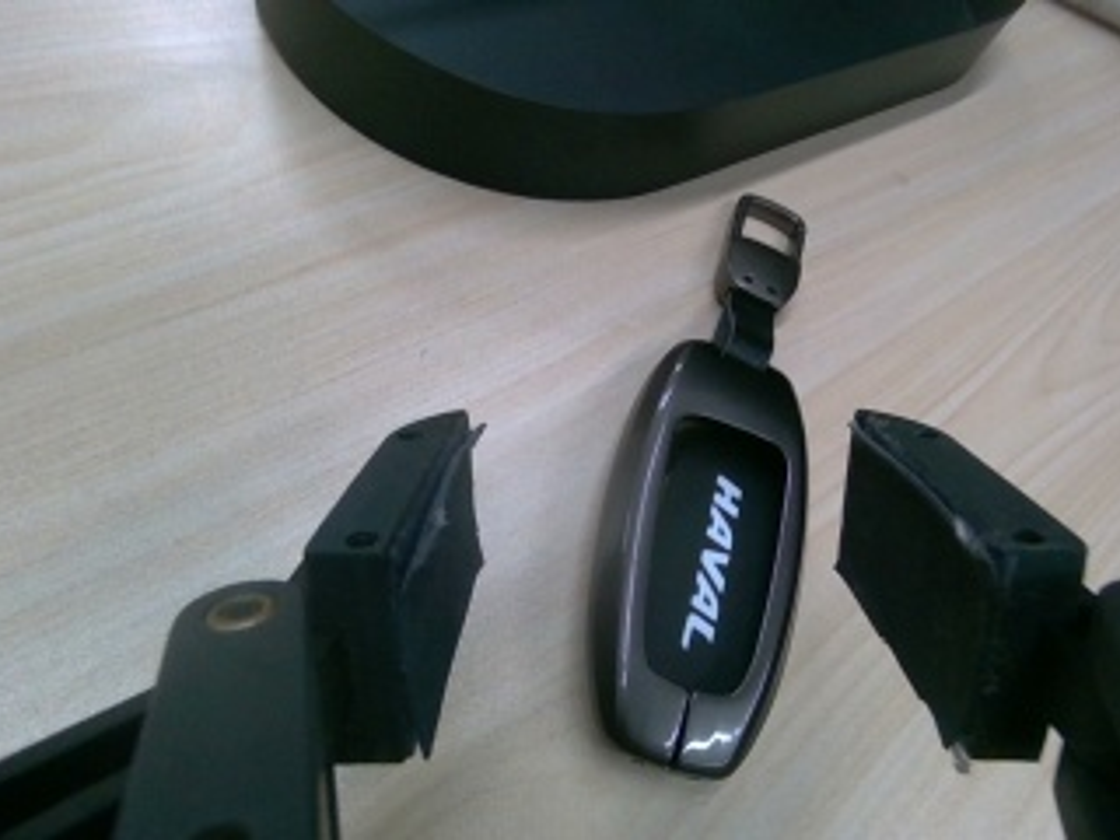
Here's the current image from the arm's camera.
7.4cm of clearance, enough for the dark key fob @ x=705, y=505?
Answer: yes
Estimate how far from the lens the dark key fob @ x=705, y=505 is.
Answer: 15.2cm
